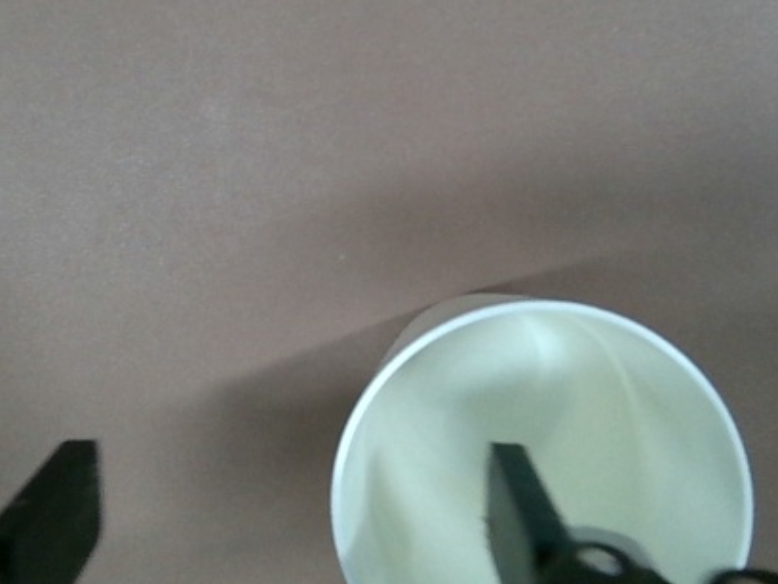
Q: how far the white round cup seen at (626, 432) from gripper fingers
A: roughly 3.1 inches
